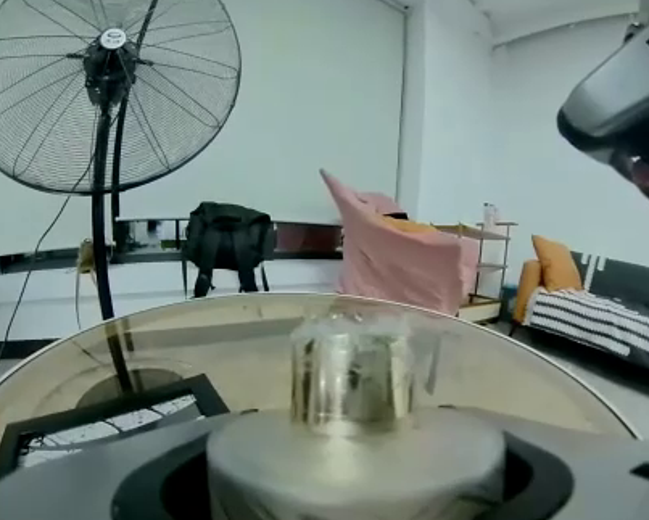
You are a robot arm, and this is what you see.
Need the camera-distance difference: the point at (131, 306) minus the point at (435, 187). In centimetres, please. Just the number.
-65.9
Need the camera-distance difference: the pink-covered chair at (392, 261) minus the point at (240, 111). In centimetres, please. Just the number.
-33.9
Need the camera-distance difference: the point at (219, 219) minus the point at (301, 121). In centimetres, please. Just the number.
-30.5
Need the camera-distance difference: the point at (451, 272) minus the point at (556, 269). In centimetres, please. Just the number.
-30.0
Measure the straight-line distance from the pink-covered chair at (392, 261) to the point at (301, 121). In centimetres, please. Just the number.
106.5
